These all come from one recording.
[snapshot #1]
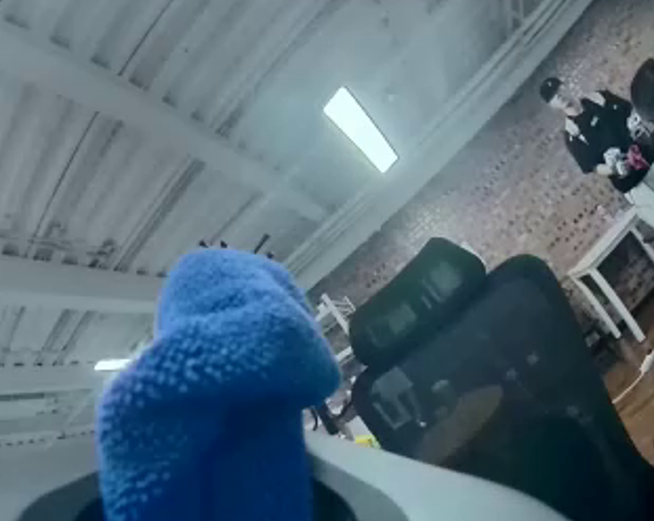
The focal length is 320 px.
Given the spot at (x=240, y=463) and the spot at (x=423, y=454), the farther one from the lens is the spot at (x=423, y=454).
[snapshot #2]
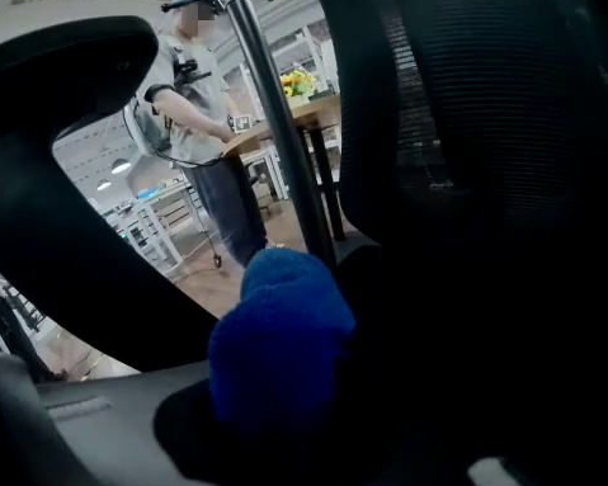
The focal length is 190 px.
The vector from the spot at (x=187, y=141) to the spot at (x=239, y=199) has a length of three hundred forty-eight millimetres.
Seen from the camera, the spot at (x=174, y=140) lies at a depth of six hundred seventy-five millimetres.
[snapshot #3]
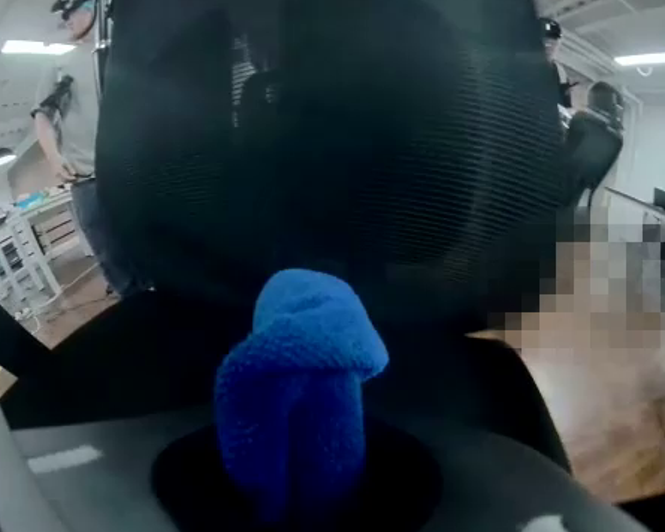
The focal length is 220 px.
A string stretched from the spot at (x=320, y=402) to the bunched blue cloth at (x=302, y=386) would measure eight millimetres.
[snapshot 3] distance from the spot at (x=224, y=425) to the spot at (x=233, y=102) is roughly one hundred eighty-seven millimetres
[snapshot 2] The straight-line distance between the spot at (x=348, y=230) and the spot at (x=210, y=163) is eight hundred fifty-six millimetres.
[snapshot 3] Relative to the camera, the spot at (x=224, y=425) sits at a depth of fifty-six millimetres.
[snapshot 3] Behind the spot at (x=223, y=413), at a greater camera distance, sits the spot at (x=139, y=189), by one hundred twenty-two millimetres.
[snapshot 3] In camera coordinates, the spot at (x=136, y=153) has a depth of one hundred sixty millimetres.
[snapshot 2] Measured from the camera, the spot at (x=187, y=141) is six hundred seventy-six millimetres away.
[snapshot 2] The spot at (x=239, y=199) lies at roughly eight hundred sixty-five millimetres from the camera.
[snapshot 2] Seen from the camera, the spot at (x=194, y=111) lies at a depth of five hundred sixty millimetres.
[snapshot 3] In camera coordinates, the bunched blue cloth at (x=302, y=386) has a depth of sixty-two millimetres.
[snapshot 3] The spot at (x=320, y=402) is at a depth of sixty-two millimetres.
